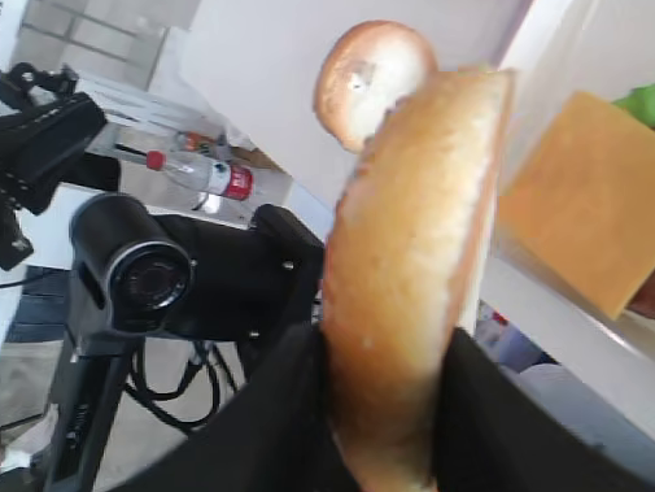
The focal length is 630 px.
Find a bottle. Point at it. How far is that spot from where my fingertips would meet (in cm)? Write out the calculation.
Where the fingertips would meet: pixel (376, 367), depth: about 12.2 cm
Bottle: pixel (191, 170), depth: about 116.7 cm
Ahead = object depth - fingertip depth = 116.7 - 12.2 = 104.5 cm
Right of the fingertips: about -34.4 cm
Down from the fingertips: about -14.9 cm
Straight-line distance = sqrt(ahead^2 + right^2 + down^2) = sqrt(104.5^2 + (-34.4)^2 + (-14.9)^2) = 111.0 cm
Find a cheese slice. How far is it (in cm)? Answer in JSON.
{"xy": [606, 194], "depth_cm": 31.8}
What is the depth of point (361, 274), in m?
0.101
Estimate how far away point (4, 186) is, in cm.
38.2
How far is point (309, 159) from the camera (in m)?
0.573
